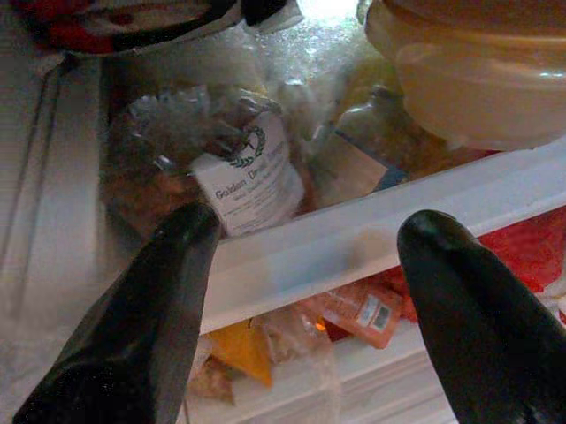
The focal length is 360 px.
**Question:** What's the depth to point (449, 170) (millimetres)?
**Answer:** 146 mm or so.

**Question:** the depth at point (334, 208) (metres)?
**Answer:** That's 0.137 m.

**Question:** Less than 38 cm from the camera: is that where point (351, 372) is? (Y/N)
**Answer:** Y

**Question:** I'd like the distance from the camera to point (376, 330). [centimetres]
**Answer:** 27.1 cm, roughly.

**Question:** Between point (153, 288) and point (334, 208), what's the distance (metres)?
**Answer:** Somewhere around 0.086 m.

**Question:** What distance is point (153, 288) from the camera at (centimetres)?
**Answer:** 6.4 cm.

